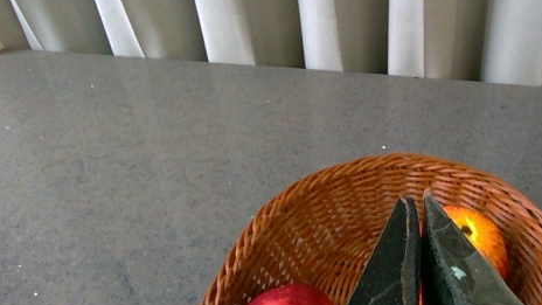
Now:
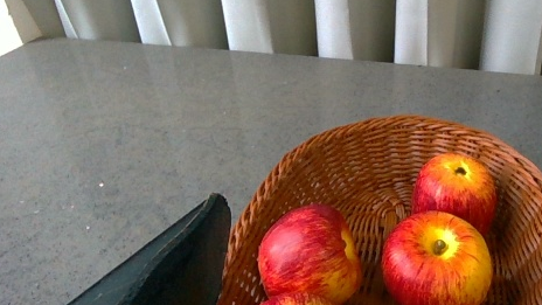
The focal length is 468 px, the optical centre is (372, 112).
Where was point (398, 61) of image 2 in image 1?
[393, 72]
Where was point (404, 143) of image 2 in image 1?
[399, 185]
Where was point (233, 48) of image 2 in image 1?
[211, 60]
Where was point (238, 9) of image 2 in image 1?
[215, 19]
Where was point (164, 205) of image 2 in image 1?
[125, 261]
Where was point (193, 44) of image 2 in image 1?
[168, 56]
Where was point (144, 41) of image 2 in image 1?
[115, 53]
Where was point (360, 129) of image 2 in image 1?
[348, 171]
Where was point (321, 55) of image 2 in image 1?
[308, 67]
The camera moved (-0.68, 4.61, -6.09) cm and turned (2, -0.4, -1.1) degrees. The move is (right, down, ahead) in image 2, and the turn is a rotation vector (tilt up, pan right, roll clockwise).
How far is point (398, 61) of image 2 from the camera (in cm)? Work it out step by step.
In image 1: (393, 72)
Lens distortion: small
Corrected for the turn = (393, 72) rotated by (-2, 0.4, 1.1) degrees = (397, 89)
Shift in y = 89 − 61 = 28 px
Pixels from centre = 89 − 112 = -23 px
Depth = (focal length × move down − pixels from centre × move ahead) ÷ shift = (468 × 4.61 − (-23) × (-6.09)) ÷ 28 = (2157.48 − 140.07) ÷ 28 = 2017.41 ÷ 28 = 72.1 cm
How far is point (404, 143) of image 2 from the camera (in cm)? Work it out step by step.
In image 1: (399, 185)
Lens distortion: small
Corrected for the turn = (399, 185) rotated by (-2, 0.4, 1.1) degrees = (401, 202)
Shift in y = 202 − 143 = 59 px
Pixels from centre = 202 − 112 = 90 px
Depth = (focal length × move down − pixels from centre × move ahead) ÷ shift = (468 × 4.61 − 90 × (-6.09)) ÷ 59 = (2157.48 − (-548.1)) ÷ 59 = 2705.58 ÷ 59 = 45.9 cm
